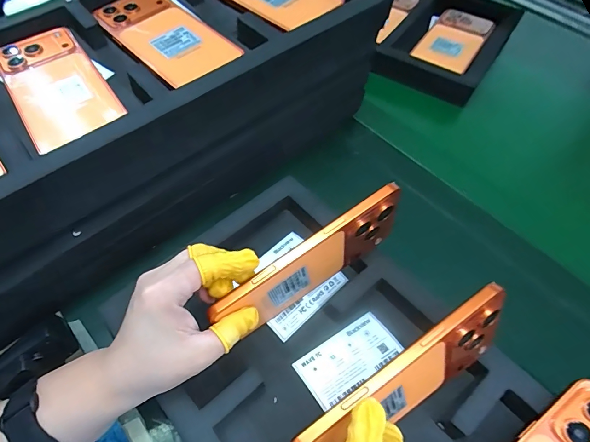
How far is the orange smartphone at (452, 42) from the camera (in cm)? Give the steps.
Opposite edges: (410, 54), (494, 24)
Real size parallel to the image plane ≈ 12.6 cm
Size in pixels = √((494 - 410)² + (54 - 24)²) = 89 px
Focal length ≈ 370 px
Distance = focal length × real size / size in pixels = 370 × 12.6 / 89 = 52.4 cm
